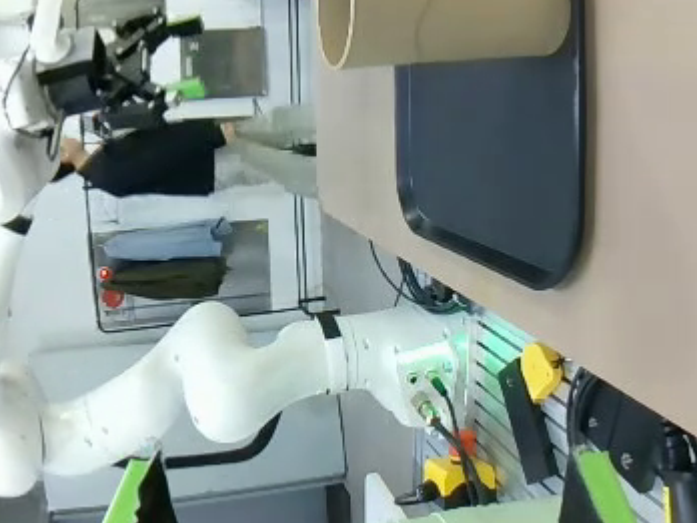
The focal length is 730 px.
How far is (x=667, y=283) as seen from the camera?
39.9 cm

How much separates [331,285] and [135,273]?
3.885ft

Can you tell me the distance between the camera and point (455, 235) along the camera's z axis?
2.215 ft

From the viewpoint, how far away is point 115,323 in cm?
427.7

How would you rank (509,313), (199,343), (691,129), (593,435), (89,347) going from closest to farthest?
(691,129) → (509,313) → (593,435) → (199,343) → (89,347)

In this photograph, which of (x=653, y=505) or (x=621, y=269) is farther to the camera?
(x=653, y=505)

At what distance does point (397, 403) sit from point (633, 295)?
0.640 meters

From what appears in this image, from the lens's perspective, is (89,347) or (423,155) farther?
(89,347)

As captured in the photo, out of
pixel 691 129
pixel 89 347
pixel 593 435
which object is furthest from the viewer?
pixel 89 347

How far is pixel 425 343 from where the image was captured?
3.308 feet

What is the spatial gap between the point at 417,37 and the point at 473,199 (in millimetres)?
228

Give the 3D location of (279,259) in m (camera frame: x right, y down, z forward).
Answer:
(-0.422, -0.013, 4.433)

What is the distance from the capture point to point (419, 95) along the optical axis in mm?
724

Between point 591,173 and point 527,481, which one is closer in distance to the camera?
point 591,173

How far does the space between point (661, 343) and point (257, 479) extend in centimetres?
457.2

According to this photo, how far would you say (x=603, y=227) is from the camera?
45.6 cm

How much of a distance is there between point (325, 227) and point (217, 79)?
3.627 ft

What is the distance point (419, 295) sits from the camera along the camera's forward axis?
41.56 inches

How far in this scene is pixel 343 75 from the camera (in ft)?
3.214

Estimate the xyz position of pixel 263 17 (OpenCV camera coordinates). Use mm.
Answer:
(-506, -1452, 4148)

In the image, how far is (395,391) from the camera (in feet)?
3.346

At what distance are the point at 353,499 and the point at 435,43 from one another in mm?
4462

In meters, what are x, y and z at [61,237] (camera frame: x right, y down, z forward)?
(-1.729, -0.146, 4.155)
